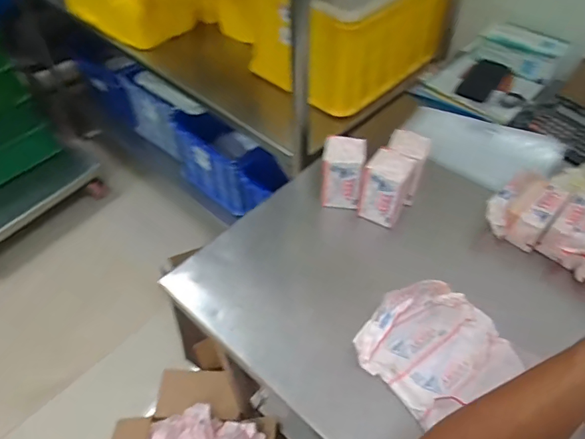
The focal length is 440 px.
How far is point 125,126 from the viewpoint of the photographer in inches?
78.72

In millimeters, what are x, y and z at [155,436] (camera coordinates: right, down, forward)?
(-356, 569, 1183)

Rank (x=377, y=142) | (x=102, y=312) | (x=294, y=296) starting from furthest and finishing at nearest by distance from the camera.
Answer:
(x=102, y=312), (x=377, y=142), (x=294, y=296)

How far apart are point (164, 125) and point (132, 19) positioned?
467 millimetres

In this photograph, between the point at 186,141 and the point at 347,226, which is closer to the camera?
the point at 347,226

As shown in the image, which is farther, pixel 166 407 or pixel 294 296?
pixel 166 407

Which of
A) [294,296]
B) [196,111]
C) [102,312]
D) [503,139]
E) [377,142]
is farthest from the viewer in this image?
[102,312]

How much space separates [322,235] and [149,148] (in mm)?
1357

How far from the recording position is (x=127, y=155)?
209.7 cm

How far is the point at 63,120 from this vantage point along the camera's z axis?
221.6 cm

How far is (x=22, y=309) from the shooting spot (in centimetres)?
198.0

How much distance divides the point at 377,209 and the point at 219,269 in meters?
0.296

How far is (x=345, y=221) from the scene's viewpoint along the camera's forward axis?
83.6 cm

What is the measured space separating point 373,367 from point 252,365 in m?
0.175

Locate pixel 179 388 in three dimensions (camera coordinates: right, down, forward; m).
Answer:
(-0.328, 0.495, 1.315)

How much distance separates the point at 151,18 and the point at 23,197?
3.780 ft

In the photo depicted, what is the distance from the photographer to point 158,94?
1.667 metres

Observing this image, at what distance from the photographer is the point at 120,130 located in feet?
6.690

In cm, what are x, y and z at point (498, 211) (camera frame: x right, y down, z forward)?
(36.0, -1.5, 74.9)

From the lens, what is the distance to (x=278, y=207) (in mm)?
829

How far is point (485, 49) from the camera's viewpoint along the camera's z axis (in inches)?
44.87

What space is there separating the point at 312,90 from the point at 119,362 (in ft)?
4.957
